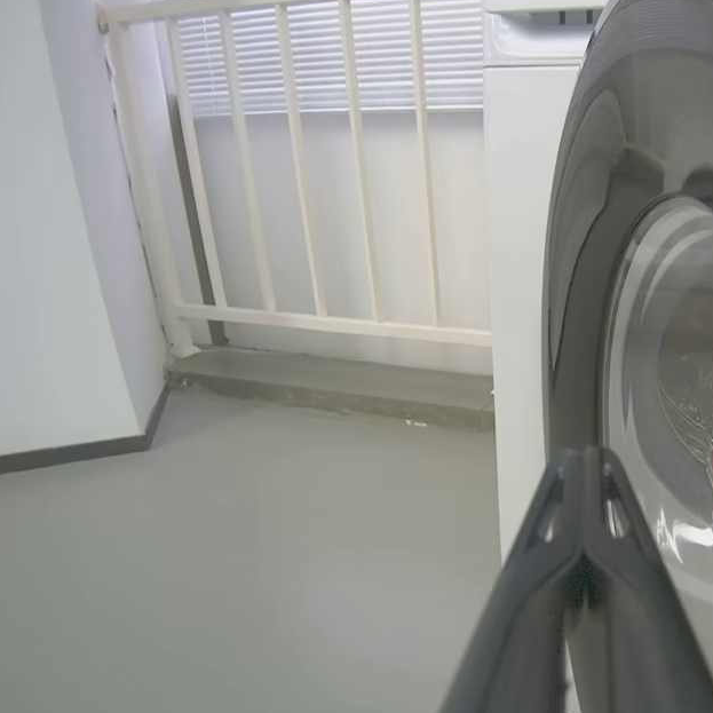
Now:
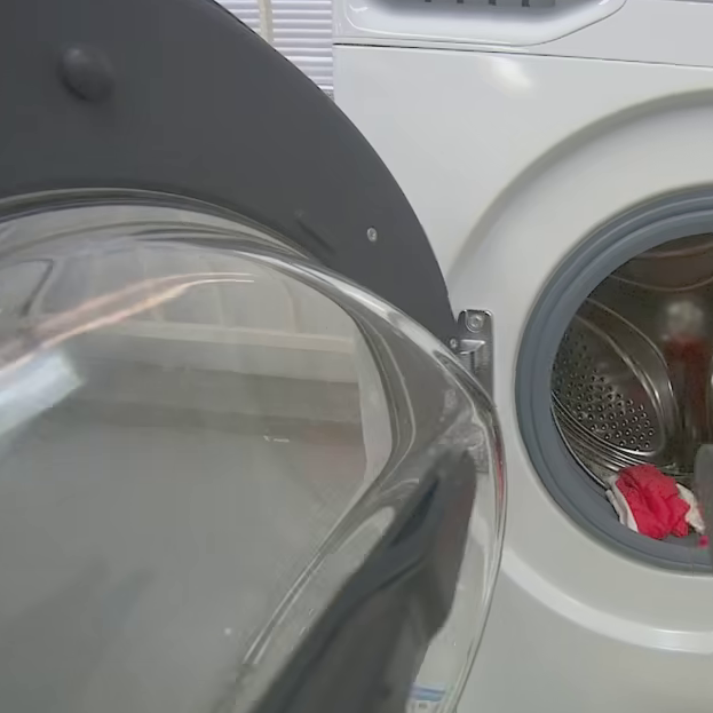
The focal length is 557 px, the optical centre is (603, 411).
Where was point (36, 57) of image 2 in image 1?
moved
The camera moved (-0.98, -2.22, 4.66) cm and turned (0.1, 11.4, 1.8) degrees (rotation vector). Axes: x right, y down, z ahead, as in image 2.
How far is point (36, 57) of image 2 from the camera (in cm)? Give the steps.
In image 1: it moved, so can't triangulate
Estimated depth ~ 16.2 cm
